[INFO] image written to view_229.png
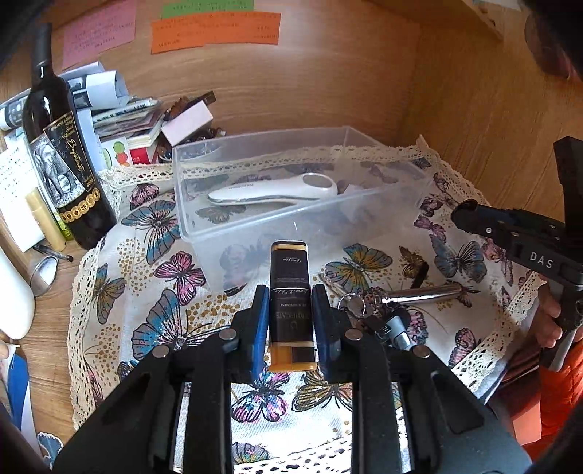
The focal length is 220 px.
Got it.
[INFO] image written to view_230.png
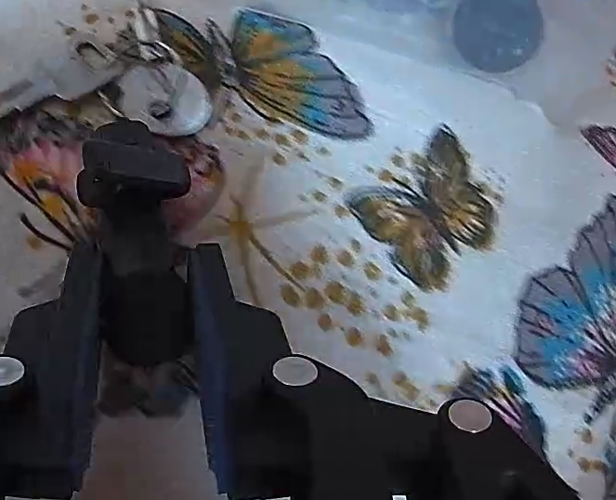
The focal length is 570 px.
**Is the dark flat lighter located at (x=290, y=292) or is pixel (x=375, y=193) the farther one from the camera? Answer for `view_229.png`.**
Pixel (x=375, y=193) is deeper.

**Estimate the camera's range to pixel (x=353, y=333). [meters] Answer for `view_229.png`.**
About 0.077 metres.

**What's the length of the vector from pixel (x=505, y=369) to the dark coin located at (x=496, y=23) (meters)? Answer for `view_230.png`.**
That's roughly 0.095 metres.

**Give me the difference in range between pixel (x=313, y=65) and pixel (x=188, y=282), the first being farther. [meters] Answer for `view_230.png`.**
Pixel (x=313, y=65) sits 0.049 metres further back.

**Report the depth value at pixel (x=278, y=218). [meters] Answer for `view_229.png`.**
Pixel (x=278, y=218) sits about 0.145 metres away.

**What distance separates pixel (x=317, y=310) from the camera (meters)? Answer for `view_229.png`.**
Around 0.097 metres.

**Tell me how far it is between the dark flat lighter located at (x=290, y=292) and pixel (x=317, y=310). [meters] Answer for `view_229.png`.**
0.022 metres

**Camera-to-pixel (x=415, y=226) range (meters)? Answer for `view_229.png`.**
Estimated at 0.267 metres.

